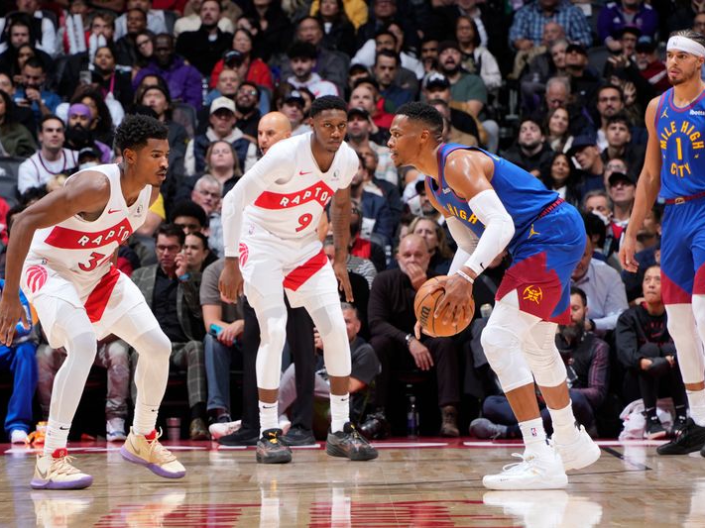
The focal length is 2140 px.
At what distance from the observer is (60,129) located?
65.9 feet

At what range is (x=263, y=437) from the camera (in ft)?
40.6

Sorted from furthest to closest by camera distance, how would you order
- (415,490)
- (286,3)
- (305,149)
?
(286,3)
(305,149)
(415,490)

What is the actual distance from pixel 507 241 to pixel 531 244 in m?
0.77

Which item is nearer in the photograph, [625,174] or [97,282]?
[97,282]

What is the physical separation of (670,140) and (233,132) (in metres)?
9.31

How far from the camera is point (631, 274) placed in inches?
692

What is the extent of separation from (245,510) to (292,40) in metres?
17.4

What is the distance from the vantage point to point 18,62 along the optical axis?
2418 centimetres

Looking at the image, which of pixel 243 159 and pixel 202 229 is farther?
pixel 243 159

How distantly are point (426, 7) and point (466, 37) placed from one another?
4.55 ft

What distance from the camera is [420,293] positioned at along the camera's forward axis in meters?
9.54

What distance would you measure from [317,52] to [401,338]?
8985 millimetres

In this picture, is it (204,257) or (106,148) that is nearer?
(204,257)

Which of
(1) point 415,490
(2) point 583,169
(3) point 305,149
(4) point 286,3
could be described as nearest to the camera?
(1) point 415,490

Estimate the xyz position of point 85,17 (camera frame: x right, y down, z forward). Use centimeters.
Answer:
(-326, -301, 2608)

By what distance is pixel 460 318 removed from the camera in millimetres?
9487

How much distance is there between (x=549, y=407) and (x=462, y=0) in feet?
52.4

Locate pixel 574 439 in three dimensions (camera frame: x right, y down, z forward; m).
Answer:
(1.08, 0.85, 10.36)

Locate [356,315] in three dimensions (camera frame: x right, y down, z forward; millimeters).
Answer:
(30, 384, 15923)

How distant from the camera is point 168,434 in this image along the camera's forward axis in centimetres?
1640

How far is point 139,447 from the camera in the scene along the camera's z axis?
442 inches

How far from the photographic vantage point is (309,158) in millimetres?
12446
